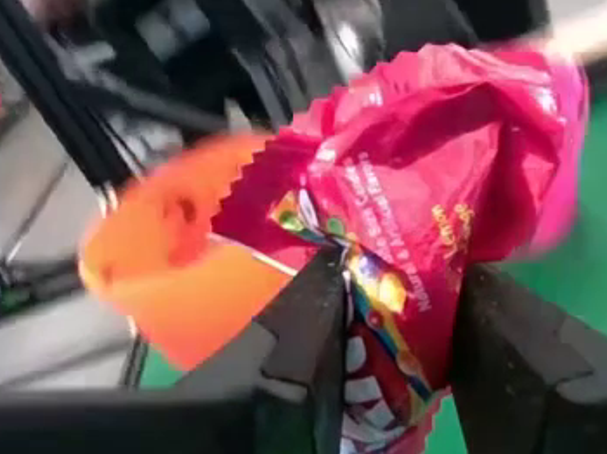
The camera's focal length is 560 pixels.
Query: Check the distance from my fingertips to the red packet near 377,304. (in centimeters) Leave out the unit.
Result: 2.1
